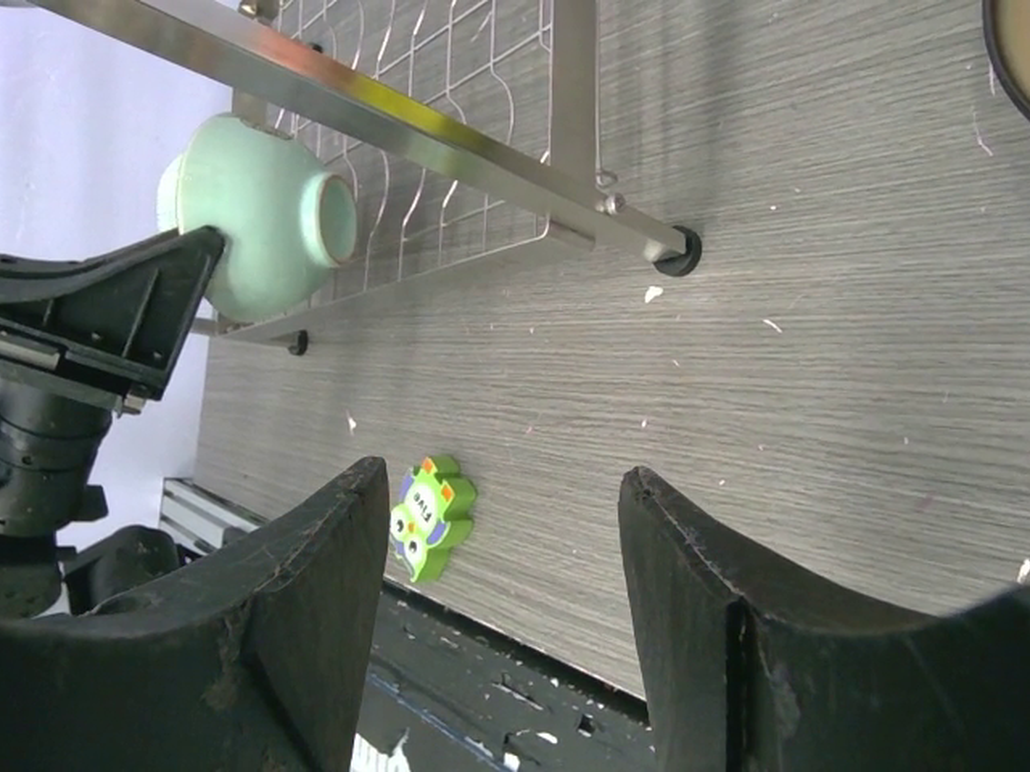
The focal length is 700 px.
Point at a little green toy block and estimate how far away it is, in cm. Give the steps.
Pixel: (432, 526)
Opposite edges: (410, 573), (454, 461)
Size in pixels = sqrt((454 - 410)^2 + (573 - 461)^2) = 120 px
Physical size ≈ 7.4 cm
Depth = focal length * physical size / size in pixels = 700 * 7.4 / 120 = 43.2 cm
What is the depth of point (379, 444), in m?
0.501
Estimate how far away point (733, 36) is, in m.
0.314
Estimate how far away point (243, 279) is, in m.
0.378
